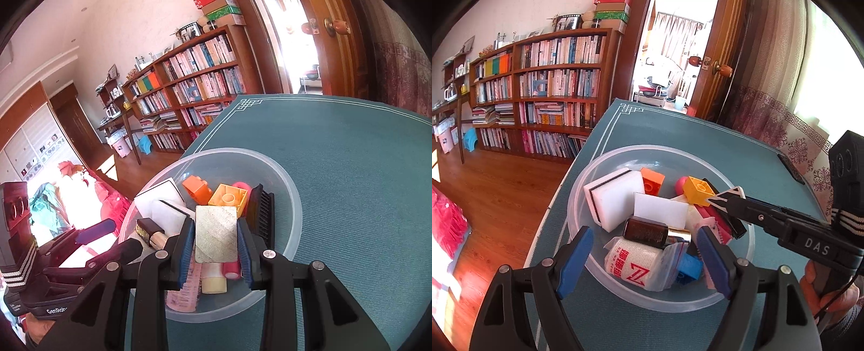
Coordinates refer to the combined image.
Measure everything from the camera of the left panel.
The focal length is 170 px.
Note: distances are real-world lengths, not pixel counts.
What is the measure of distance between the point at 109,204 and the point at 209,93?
1.150m

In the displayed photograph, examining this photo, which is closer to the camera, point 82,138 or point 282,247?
point 282,247

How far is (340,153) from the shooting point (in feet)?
0.635

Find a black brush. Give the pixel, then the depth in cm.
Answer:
(260,212), 15.2 cm

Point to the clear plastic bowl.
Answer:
(292, 216)

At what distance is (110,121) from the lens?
203.6 centimetres

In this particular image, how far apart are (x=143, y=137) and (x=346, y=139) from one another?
2457 mm

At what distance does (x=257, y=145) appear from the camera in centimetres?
27.4

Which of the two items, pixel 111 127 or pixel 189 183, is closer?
pixel 189 183

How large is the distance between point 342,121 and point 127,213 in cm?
41.5

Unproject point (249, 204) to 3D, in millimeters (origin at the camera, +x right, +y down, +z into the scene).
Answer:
(37, 24, 165)

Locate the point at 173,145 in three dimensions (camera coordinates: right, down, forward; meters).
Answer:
(-0.486, -0.425, 1.952)

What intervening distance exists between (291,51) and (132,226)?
10.086 ft

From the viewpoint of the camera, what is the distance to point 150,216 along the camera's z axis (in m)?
0.197

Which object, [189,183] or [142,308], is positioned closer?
[142,308]

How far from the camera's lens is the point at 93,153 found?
12.305 ft

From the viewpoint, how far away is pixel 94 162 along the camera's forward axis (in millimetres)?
3334

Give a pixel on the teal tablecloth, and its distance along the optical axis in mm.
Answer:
(351, 162), 175 mm

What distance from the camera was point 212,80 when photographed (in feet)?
3.566

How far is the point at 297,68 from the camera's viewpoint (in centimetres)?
205.0
